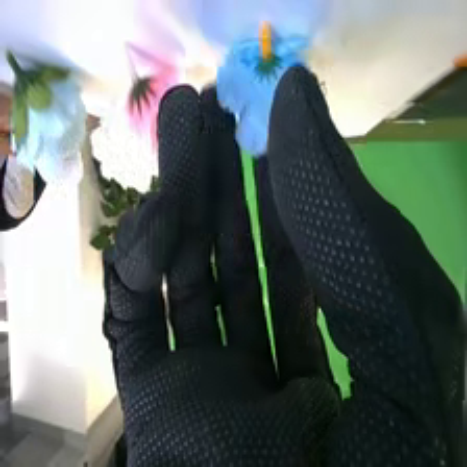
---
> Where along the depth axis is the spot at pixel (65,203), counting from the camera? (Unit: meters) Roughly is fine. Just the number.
2.5
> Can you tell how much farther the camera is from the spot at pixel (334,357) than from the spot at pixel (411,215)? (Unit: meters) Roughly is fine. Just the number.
0.2
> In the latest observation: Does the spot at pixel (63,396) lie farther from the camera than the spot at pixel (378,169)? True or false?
true
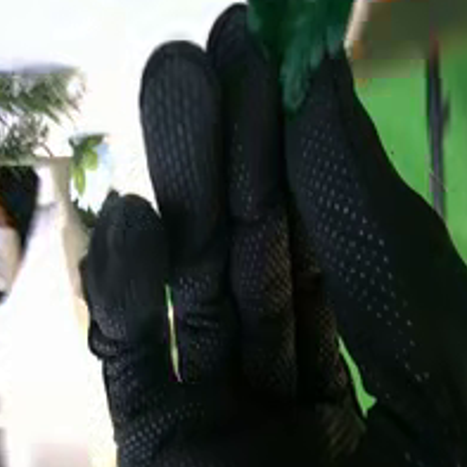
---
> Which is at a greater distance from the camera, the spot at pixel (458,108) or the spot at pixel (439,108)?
spot at pixel (458,108)
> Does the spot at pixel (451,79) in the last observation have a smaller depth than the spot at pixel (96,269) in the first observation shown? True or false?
true
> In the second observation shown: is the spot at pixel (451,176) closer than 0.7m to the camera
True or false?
false
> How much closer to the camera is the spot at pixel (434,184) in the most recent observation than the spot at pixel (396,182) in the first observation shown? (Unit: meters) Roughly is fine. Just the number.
0.6
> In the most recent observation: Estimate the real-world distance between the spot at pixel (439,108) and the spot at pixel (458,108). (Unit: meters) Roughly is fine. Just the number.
0.9
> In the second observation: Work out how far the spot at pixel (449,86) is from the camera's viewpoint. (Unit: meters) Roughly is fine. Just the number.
1.1
